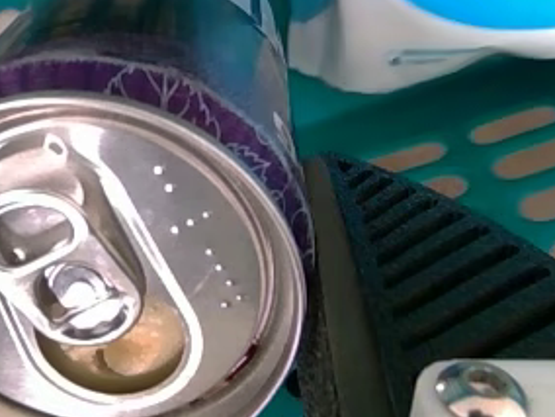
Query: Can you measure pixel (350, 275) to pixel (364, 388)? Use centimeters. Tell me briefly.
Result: The Euclidean distance from pixel (350, 275) to pixel (364, 388) measures 1.8 centimeters.
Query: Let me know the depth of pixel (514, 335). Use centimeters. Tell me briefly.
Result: The camera sees pixel (514, 335) at a depth of 8.8 centimeters.
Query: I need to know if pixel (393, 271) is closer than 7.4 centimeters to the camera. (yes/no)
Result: no
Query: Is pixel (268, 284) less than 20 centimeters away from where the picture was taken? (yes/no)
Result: yes
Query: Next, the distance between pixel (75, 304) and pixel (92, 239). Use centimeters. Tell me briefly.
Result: The Euclidean distance from pixel (75, 304) to pixel (92, 239) measures 1.0 centimeters.
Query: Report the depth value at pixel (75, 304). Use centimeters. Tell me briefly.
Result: In this image, the depth of pixel (75, 304) is roughly 9.6 centimeters.
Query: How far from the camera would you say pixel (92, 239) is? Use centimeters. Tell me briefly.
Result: In this image, the depth of pixel (92, 239) is roughly 9.1 centimeters.
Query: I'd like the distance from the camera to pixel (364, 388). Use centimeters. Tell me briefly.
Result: The range from the camera to pixel (364, 388) is 8.2 centimeters.
